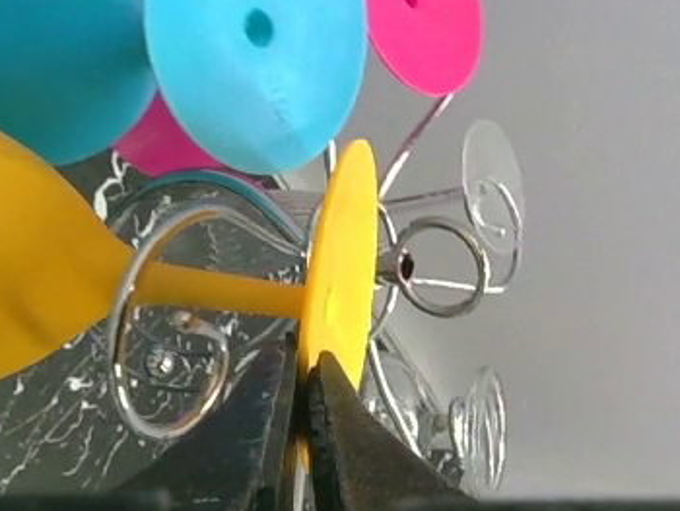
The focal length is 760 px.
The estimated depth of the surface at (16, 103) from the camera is twenty-three centimetres.
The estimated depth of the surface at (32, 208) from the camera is eighteen centimetres.
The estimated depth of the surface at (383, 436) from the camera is ten centimetres.
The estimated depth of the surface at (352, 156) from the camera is sixteen centimetres.
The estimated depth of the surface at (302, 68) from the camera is twenty centimetres.
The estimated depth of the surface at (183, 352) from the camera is sixty-three centimetres.
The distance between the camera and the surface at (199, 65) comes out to eighteen centimetres.
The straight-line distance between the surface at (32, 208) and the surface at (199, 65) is five centimetres.
